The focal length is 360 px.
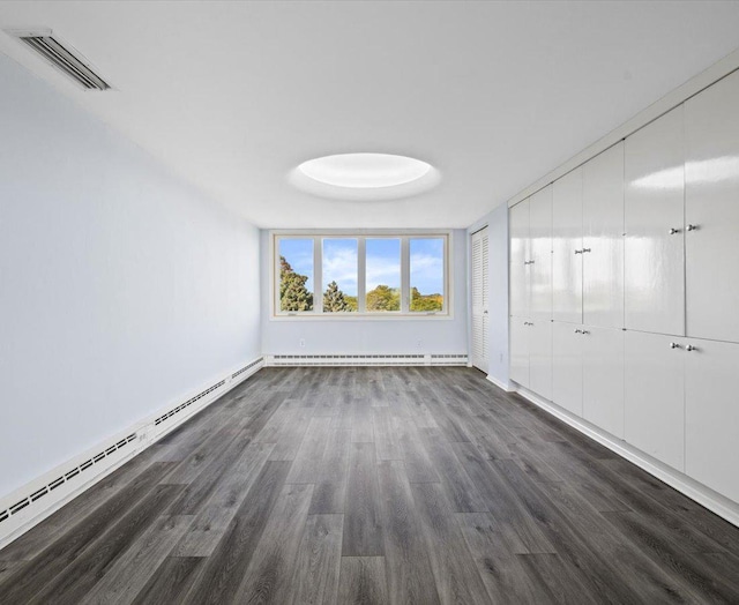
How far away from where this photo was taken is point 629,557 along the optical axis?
163cm

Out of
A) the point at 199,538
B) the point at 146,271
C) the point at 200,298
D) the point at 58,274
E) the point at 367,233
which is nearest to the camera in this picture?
the point at 199,538

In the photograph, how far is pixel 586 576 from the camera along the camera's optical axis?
1.51m

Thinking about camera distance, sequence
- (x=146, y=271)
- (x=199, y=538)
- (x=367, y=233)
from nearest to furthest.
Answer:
(x=199, y=538), (x=146, y=271), (x=367, y=233)

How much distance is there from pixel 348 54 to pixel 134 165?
200cm

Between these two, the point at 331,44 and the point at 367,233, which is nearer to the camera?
the point at 331,44

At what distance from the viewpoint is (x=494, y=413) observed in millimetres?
3670

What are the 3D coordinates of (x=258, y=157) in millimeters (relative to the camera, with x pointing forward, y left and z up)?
(3107, 950, 1236)

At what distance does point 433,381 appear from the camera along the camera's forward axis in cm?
511

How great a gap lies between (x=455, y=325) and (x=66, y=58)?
18.5 ft

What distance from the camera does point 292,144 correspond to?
2861 mm

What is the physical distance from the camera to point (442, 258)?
6418 millimetres

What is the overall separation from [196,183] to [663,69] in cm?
383

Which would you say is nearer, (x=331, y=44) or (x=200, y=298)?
(x=331, y=44)

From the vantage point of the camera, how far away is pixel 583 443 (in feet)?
9.50

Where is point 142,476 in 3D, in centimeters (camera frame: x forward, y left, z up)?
(240, 149, -114)

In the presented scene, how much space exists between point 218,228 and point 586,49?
13.3 ft

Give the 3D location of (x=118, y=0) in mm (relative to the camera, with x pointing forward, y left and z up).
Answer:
(1482, 1022, 1228)

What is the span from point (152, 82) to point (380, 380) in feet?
13.6

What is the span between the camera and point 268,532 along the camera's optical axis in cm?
180

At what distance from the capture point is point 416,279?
6.40 meters

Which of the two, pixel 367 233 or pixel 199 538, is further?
pixel 367 233

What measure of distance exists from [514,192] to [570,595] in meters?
3.78
